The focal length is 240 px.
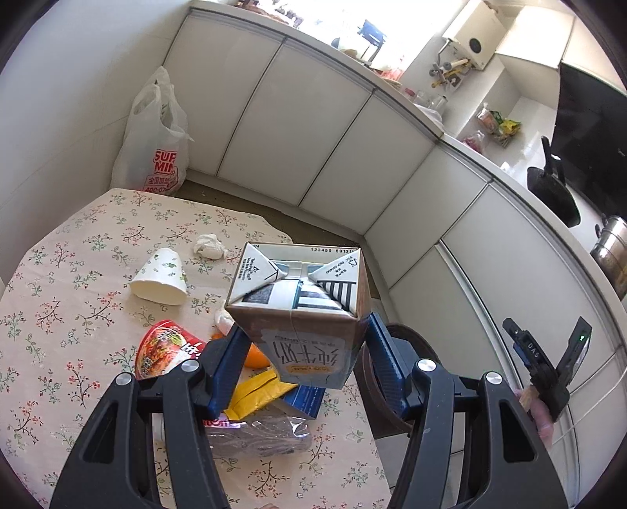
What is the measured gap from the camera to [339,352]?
3.72 inches

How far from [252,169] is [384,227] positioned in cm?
67.9

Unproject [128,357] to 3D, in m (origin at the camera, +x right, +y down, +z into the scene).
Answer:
(-0.231, 0.125, 0.225)

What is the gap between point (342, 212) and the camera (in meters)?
1.167

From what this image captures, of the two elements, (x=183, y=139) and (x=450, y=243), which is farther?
(x=450, y=243)

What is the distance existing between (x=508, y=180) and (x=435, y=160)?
412 millimetres

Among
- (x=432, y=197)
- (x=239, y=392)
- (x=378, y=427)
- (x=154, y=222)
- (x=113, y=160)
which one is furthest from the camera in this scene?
(x=432, y=197)

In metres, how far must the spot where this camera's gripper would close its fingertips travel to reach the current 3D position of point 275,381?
0.161

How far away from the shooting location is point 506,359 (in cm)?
46.4

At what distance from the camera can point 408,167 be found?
1.017m

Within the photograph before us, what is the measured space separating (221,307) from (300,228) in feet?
2.702

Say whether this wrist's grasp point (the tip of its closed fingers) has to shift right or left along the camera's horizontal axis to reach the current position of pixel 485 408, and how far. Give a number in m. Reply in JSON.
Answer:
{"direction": "right", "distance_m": 0.053}

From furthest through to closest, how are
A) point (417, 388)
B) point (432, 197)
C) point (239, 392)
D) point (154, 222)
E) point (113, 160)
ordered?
point (432, 197)
point (113, 160)
point (154, 222)
point (239, 392)
point (417, 388)

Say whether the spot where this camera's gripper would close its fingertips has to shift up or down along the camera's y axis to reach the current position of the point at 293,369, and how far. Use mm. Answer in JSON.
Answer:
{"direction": "down", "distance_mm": 24}

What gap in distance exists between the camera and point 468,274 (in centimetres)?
67.9

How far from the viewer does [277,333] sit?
89mm

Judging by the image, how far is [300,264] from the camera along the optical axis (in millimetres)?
94

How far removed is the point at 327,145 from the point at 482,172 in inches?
24.86

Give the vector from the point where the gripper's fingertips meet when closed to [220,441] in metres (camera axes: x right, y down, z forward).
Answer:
(-0.092, 0.155, 0.055)

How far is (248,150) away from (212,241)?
0.634 meters

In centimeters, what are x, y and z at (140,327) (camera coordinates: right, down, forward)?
(-23.1, 9.4, 26.2)

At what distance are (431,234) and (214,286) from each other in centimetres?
82.2

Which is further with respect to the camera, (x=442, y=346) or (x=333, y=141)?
(x=333, y=141)

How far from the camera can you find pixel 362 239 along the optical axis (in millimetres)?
1308

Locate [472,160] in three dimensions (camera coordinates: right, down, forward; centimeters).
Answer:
(63.9, -38.5, 72.7)

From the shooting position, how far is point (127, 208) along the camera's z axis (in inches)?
14.82

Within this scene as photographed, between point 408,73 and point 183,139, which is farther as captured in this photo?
point 408,73
